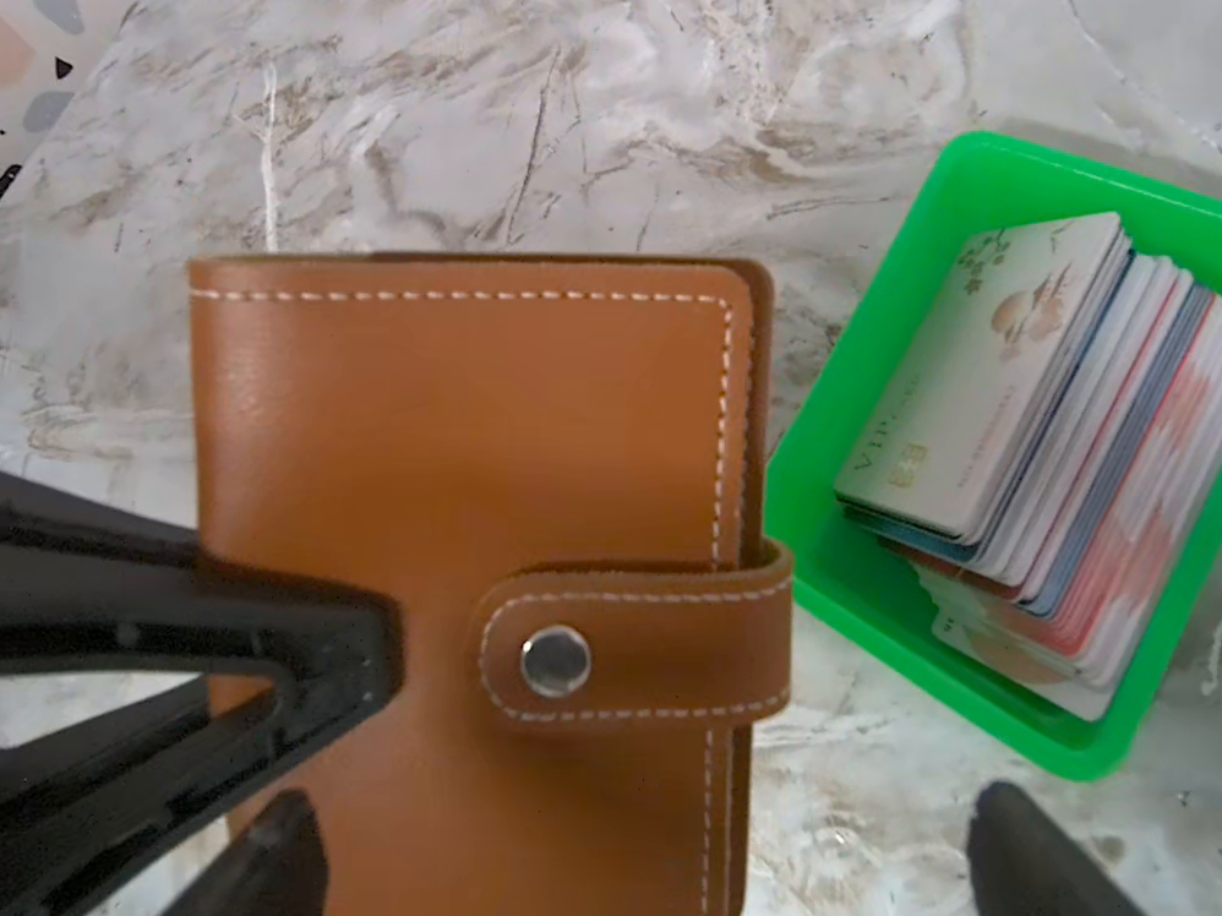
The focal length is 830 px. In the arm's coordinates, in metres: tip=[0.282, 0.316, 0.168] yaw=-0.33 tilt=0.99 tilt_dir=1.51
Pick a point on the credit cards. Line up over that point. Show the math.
Credit cards: at (1054, 450)
Going straight down, the gripper lands at: (720, 826)
Gap right in the picture ≈ 0.063 m
Gap up in the picture ≈ 0.071 m
Picture right, in the arm's axes = (cos(yaw), sin(yaw)) = (cos(-0.33), sin(-0.33)) = (0.946, -0.324)
Picture up, in the arm's axes = (-sin(yaw), cos(yaw)) = (0.324, 0.946)
Move = gap right × picture right + gap up × picture up = 0.063 × (0.946, -0.324) + 0.071 × (0.324, 0.946) = (0.083, 0.047) m
New position = tip + move = (0.282, 0.316) + (0.083, 0.047) = (0.365, 0.363) m
Length of the move = √(0.083² + 0.047²) = 0.095 m
Lined up to begin with (within 0.02 m)? 0.095 ≥ 0.02, so no
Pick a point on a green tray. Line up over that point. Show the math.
Green tray: at (1079, 752)
Going straight down, the gripper lands at: (720, 826)
Gap right in the picture ≈ 0.055 m
Gap up in the picture ≈ 0.010 m
Picture right, in the arm's axes = (cos(yaw), sin(yaw)) = (cos(-0.33), sin(-0.33)) = (0.946, -0.324)
Picture up, in the arm's axes = (-sin(yaw), cos(yaw)) = (0.324, 0.946)
Move = gap right × picture right + gap up × picture up = 0.055 × (0.946, -0.324) + 0.010 × (0.324, 0.946) = (0.055, -0.008) m
New position = tip + move = (0.282, 0.316) + (0.055, -0.008) = (0.337, 0.308) m
Length of the move = √(0.055² + (-0.008)²) = 0.056 m
Lined up to begin with (within 0.02 m)? 0.056 ≥ 0.02, so no
